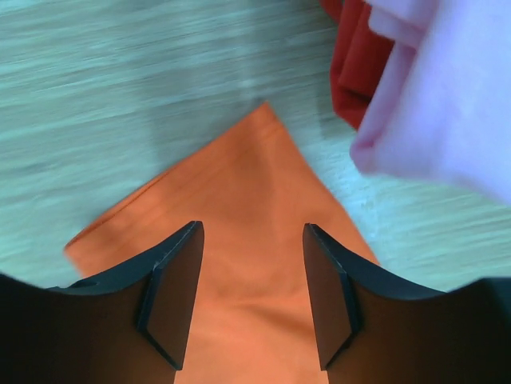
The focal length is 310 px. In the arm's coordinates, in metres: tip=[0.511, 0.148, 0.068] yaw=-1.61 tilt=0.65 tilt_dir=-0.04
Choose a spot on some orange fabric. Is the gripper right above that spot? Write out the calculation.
Orange fabric: at (249, 186)
Going straight down, the gripper lands at: (252, 203)
Error right in the picture ≈ -0.001 m
Error up in the picture ≈ 0.011 m
Picture right, in the arm's axes = (cos(yaw), sin(yaw)) = (cos(-1.61), sin(-1.61)) = (-0.039, -0.999)
Picture up, in the arm's axes = (-sin(yaw), cos(yaw)) = (0.999, -0.039)
Move = error right × picture right + error up × picture up = -0.001 × (-0.039, -0.999) + 0.011 × (0.999, -0.039) = (0.011, 0.001) m
Goal = tip + move = (0.511, 0.148) + (0.011, 0.001) = (0.522, 0.149) m
Distance to move = √(0.011² + 0.001²) = 0.011 m
Lined up (within 0.02 m)? 0.011 < 0.02, so yes
